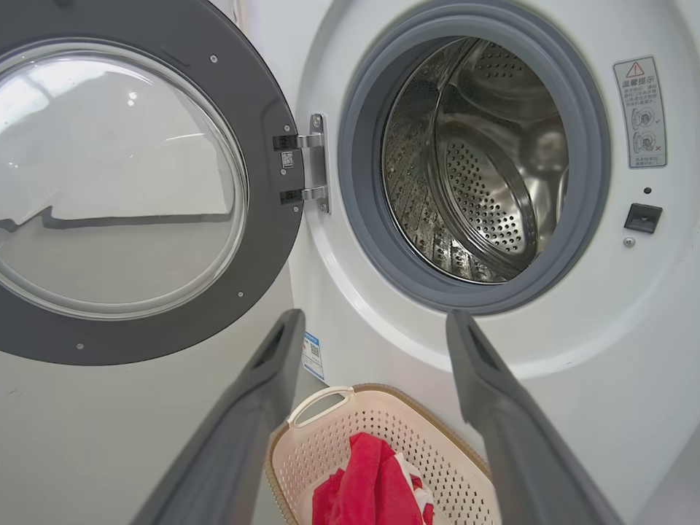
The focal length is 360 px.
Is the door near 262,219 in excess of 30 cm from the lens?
yes
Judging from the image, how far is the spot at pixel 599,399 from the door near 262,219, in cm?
roughly 44.1 cm
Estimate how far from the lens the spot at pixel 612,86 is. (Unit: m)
roughly 0.261 m
